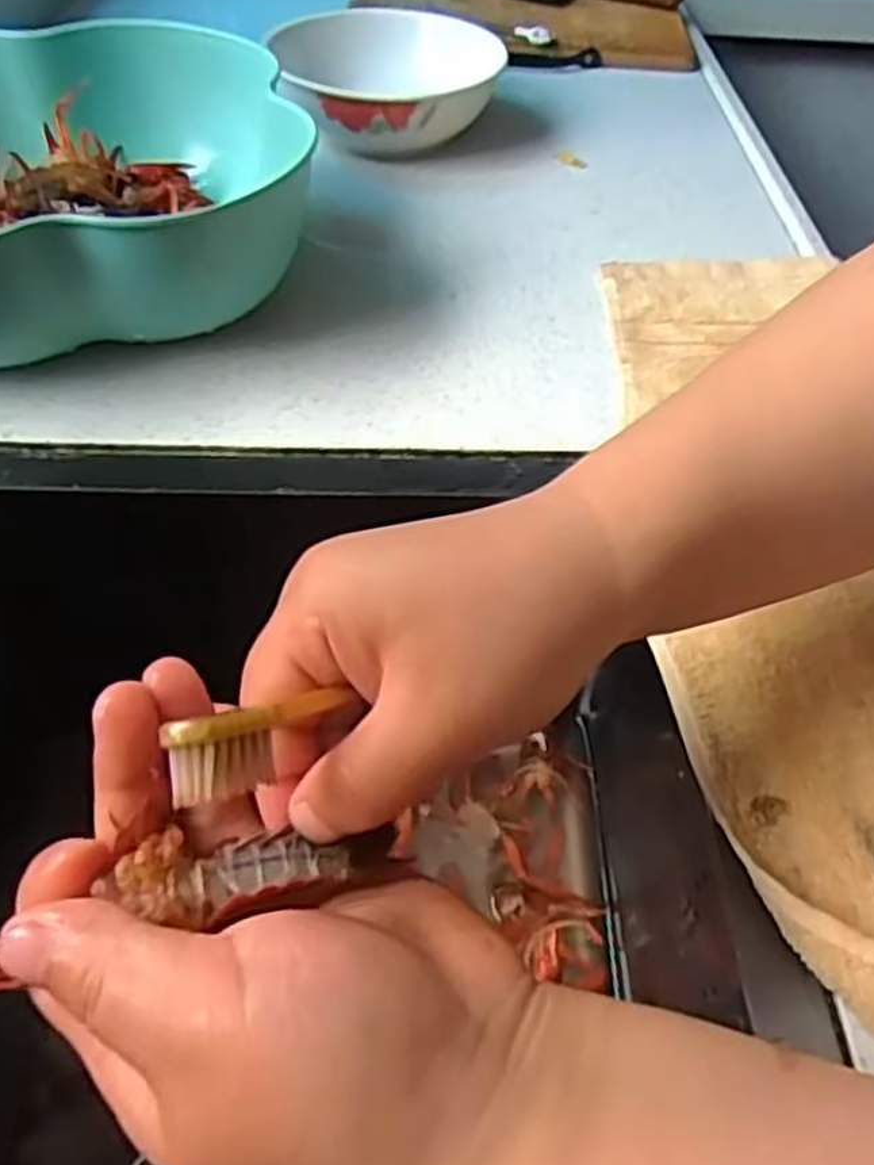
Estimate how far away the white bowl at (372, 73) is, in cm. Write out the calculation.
Edge pixels: (268, 48), (507, 50)
Physical size ≈ 16.9 cm
Size in pixels = √((507 - 268)² + (50 - 48)²) = 239 px
Focal length ≈ 910 px
Depth = focal length × physical size / size in pixels = 910 × 16.9 / 239 = 64.3 cm
